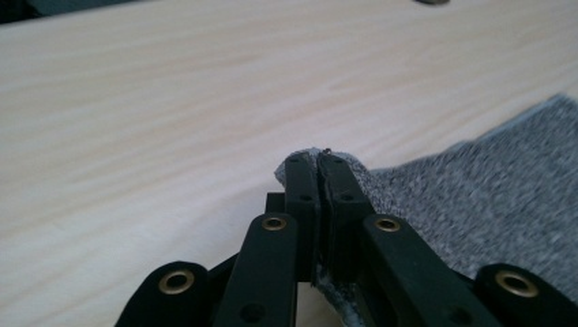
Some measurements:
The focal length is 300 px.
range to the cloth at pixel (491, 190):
184 millimetres
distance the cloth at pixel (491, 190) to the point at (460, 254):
52 millimetres
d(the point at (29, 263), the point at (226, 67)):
171 millimetres
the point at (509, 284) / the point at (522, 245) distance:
139 millimetres
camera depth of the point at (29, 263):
145 millimetres
